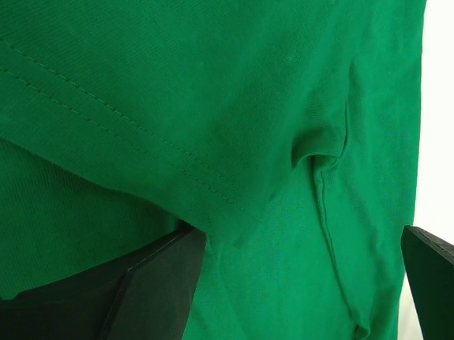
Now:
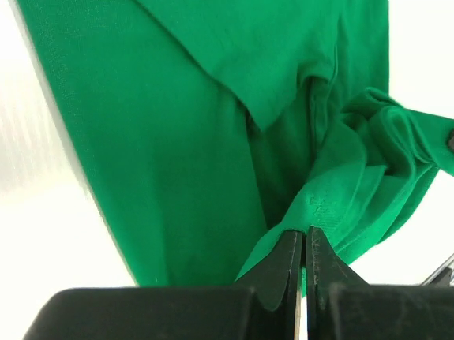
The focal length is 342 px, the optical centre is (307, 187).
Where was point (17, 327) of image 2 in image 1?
out of view
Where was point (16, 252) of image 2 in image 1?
out of view
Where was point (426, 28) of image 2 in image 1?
out of view
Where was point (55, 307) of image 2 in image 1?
on the gripper
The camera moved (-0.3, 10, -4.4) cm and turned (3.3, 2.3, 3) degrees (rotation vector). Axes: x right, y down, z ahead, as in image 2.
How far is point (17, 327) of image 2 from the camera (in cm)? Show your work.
In image 1: out of view, so can't triangulate
Estimated depth ≈ 16.0 cm
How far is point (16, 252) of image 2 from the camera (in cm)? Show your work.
In image 1: out of view, so can't triangulate
Estimated depth ≈ 15.1 cm
